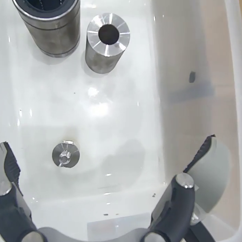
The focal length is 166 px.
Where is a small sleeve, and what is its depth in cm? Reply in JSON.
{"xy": [106, 45], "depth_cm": 14.1}
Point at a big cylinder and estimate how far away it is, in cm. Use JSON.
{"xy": [52, 22], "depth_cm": 12.2}
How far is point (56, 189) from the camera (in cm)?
19.3
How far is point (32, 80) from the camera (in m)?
0.18
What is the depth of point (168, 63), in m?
0.18
